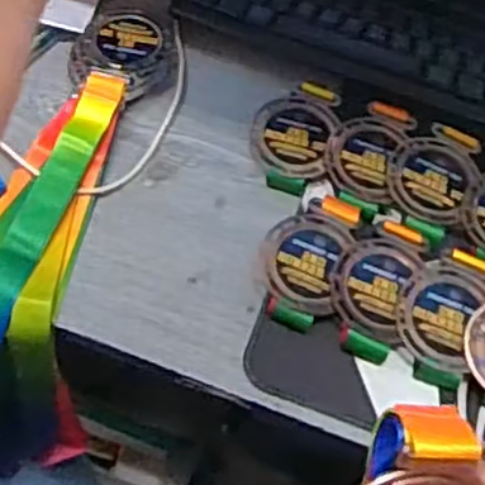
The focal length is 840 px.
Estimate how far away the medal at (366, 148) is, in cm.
58.1
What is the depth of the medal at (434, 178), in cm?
57.3
